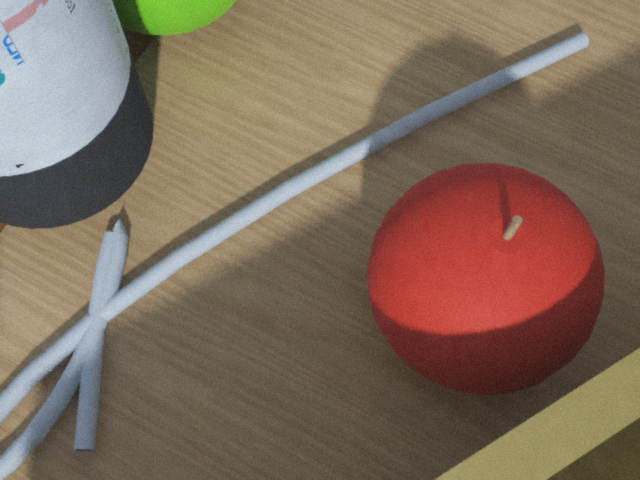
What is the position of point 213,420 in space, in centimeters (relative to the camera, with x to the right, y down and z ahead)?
(-3.4, 5.8, 24.2)

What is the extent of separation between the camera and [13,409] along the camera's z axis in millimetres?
243

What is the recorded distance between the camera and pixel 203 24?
0.926ft

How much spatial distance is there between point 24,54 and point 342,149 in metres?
0.12

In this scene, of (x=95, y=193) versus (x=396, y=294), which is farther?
(x=95, y=193)

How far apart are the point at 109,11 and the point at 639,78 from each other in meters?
0.20

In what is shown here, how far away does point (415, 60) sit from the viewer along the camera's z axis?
298mm

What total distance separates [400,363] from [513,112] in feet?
0.36

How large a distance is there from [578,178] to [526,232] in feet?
0.30

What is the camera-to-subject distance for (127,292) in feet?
0.83

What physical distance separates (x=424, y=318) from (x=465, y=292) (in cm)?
1.4

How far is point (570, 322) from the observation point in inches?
7.88

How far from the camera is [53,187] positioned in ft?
0.80

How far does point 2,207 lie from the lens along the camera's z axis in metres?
0.25

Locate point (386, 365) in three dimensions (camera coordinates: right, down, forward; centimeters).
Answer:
(2.2, 4.2, 25.0)

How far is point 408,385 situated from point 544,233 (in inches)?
2.95

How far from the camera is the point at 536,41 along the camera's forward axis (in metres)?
0.30

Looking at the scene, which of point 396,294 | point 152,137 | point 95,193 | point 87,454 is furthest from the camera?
point 152,137

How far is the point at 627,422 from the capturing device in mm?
169

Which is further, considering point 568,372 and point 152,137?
point 152,137

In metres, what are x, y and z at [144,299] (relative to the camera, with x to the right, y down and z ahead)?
(-0.060, 0.020, 0.258)

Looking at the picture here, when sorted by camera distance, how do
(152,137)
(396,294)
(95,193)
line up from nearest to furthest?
(396,294)
(95,193)
(152,137)

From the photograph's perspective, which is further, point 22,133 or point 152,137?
point 152,137
